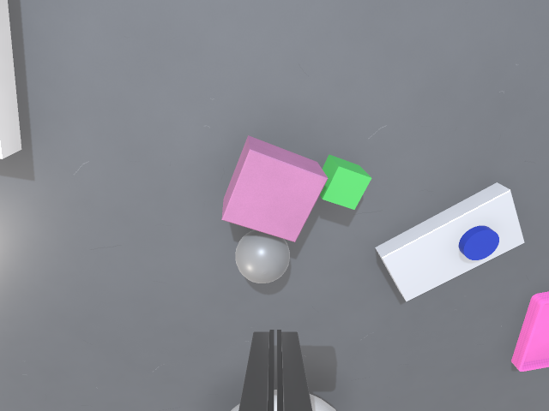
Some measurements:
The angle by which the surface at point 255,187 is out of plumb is 90°.
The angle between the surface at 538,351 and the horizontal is 0°.
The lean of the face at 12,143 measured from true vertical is 0°.
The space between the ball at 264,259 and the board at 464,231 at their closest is 7.8 centimetres.
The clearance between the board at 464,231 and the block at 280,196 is 8.2 centimetres.
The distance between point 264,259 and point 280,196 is 4.7 centimetres.
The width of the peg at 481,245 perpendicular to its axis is 2.9 centimetres.
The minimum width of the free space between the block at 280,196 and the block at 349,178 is 0.6 centimetres.
